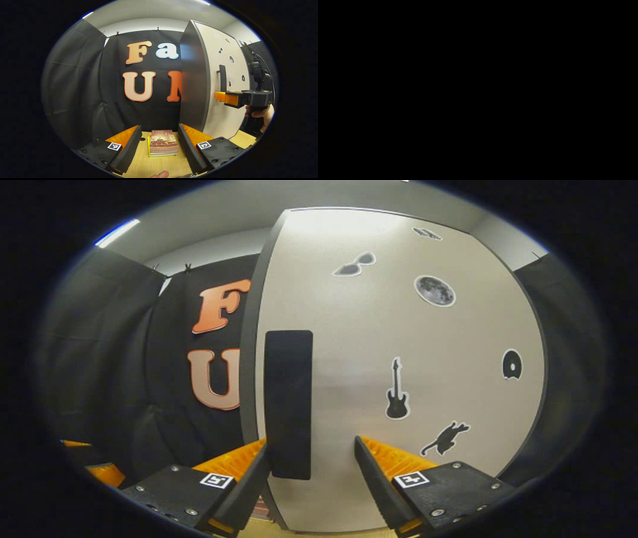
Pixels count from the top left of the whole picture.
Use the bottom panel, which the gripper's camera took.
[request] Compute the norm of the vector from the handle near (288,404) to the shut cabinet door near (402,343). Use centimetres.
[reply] 10.5 cm
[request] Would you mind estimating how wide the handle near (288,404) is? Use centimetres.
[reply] roughly 3.0 cm
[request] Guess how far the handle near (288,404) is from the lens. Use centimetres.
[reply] Looks like 11.7 cm.
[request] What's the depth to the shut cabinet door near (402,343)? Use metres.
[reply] The camera is 0.145 m from the shut cabinet door near (402,343).
